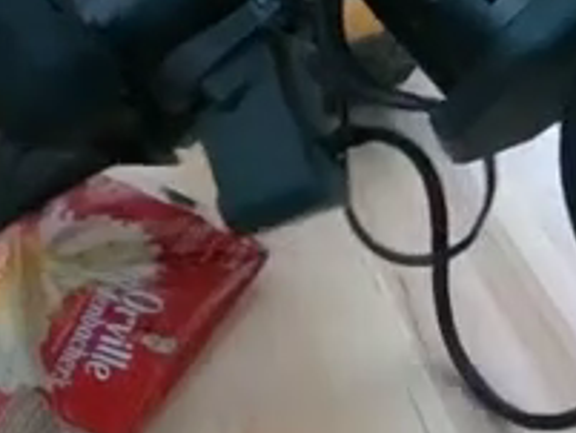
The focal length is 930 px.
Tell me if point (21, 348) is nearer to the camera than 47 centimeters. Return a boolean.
True
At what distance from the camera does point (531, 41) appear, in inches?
10.0 inches.
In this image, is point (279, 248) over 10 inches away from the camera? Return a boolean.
True
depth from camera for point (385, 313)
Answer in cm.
40.0 centimeters.
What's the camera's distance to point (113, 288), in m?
0.348 meters.
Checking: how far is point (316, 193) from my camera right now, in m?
0.285 meters.
